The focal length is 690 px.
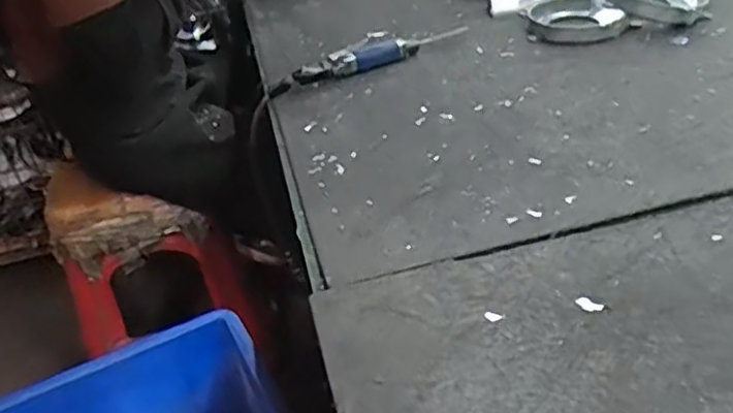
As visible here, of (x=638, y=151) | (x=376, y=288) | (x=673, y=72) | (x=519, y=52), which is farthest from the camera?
(x=519, y=52)

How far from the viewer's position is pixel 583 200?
701mm

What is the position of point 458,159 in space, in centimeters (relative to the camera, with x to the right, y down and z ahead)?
(10.8, -5.5, 80.4)

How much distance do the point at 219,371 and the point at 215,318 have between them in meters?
0.070

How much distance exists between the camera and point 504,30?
1.134 metres

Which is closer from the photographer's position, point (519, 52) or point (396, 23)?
point (519, 52)

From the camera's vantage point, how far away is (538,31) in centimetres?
108.5

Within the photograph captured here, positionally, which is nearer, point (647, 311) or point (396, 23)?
point (647, 311)

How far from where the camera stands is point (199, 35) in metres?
1.674

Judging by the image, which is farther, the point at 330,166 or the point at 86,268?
the point at 86,268

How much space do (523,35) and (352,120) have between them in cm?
35.8

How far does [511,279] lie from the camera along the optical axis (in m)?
0.612

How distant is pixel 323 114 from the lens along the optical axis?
3.106ft

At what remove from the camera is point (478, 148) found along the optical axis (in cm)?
81.7

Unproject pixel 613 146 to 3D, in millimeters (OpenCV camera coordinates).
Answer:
(281, -69, 785)

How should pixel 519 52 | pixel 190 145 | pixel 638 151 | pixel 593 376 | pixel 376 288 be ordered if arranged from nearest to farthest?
pixel 593 376, pixel 376 288, pixel 638 151, pixel 519 52, pixel 190 145

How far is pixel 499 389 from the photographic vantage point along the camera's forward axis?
510 mm

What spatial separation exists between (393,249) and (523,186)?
0.553 feet

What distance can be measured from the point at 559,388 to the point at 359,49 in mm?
673

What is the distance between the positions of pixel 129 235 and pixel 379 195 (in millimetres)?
620

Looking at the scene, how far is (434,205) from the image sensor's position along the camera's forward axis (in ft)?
2.406

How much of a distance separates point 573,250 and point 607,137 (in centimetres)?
22.0

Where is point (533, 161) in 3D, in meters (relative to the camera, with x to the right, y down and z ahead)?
(0.187, -0.050, 0.775)
